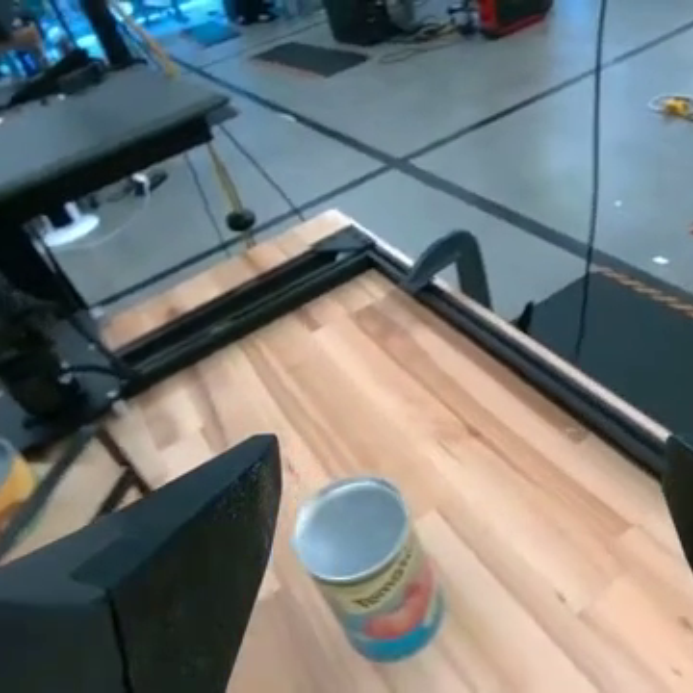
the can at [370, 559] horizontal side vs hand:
left
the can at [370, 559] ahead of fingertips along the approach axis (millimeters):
178
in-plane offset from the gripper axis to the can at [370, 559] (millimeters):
left: 38 and down: 166
